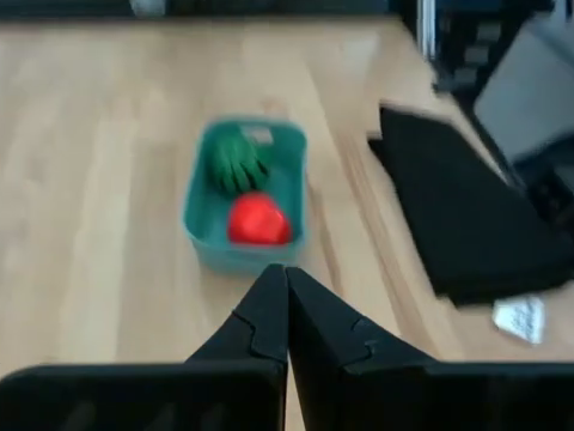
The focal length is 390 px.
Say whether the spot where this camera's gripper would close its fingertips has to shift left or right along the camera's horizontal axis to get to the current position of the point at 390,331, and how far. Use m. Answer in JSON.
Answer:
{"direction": "right", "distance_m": 0.085}

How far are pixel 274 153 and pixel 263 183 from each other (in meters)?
0.042

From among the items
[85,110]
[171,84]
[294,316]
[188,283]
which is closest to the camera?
[294,316]

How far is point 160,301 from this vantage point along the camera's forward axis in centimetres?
32.3

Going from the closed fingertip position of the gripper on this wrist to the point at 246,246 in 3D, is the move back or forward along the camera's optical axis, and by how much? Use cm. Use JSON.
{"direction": "forward", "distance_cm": 19.1}

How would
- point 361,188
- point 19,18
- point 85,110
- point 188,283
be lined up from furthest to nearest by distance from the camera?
point 19,18
point 85,110
point 361,188
point 188,283

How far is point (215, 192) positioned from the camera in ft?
1.277

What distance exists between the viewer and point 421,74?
58.1 centimetres

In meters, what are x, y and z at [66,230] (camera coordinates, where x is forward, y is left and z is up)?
(0.355, 0.213, -0.014)

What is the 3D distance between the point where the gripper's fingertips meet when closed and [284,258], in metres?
0.206

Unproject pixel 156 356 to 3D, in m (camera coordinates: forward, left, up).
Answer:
(0.295, 0.103, -0.110)

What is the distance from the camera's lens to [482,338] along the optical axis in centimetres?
33.6

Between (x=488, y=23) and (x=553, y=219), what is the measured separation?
481mm

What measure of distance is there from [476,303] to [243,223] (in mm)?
218

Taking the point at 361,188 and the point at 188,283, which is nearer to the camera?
the point at 188,283

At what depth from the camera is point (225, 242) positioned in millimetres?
358

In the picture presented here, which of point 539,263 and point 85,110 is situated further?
point 85,110

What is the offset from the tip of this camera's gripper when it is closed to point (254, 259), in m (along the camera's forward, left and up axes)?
(0.203, 0.028, -0.015)

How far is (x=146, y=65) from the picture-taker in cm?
53.4

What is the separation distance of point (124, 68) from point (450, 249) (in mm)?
471

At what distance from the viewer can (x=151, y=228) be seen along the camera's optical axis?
0.368m

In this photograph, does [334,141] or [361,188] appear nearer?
[361,188]

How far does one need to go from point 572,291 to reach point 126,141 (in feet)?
1.567

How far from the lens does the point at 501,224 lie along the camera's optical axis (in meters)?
0.397

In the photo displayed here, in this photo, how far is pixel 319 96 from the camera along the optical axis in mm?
526

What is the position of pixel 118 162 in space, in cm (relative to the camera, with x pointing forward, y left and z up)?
(41.7, 18.8, 6.0)

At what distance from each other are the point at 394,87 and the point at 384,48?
4.15 inches
